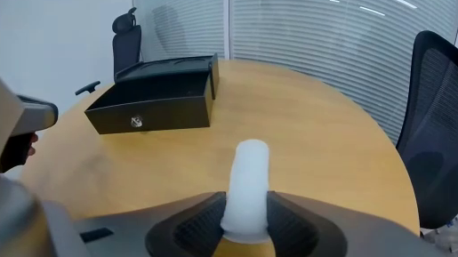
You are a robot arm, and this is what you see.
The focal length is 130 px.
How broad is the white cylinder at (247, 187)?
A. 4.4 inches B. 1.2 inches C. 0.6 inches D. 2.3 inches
B
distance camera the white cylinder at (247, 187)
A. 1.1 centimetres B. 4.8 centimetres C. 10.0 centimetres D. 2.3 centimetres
C
